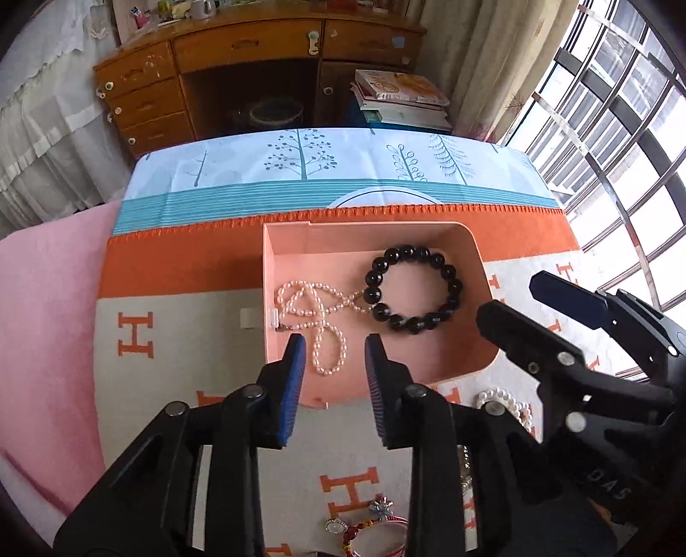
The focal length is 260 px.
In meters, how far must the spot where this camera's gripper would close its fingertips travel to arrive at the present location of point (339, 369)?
0.08

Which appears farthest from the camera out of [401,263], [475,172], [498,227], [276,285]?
[475,172]

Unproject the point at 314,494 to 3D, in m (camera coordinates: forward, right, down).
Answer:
(0.151, -0.017, 0.179)

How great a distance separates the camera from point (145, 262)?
21.7cm

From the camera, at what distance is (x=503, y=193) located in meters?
0.31

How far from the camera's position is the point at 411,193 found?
28.7cm

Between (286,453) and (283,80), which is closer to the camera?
(286,453)

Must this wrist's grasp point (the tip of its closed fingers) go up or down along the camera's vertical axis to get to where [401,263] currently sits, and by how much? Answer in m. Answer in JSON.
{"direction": "up", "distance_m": 0.040}

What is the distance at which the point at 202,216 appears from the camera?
0.810 feet

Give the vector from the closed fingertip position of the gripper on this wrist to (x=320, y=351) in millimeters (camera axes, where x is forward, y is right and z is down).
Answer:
(71, -12, 31)

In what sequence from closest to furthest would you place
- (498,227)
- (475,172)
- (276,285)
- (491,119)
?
(276,285)
(498,227)
(475,172)
(491,119)

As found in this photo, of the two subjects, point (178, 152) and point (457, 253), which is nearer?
point (457, 253)

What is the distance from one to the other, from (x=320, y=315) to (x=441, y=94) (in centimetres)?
77.6

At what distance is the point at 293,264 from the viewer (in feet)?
0.75

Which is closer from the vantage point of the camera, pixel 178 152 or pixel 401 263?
pixel 401 263

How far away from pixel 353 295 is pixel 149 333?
0.19m

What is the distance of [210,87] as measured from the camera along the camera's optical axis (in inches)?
31.56

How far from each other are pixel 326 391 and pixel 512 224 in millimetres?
299

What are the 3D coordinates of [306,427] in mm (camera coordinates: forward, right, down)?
(177, -23, 123)

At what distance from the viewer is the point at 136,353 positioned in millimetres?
180

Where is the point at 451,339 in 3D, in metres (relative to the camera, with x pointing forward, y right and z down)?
(0.212, 0.102, 0.063)

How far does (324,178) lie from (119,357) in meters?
0.29

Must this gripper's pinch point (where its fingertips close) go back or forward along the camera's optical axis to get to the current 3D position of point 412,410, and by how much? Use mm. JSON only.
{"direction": "back", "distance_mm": 63}

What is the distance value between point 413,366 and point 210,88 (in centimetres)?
119.5

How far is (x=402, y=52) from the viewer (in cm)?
66.3

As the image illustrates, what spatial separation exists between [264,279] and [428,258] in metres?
0.15

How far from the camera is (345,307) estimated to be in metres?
0.22
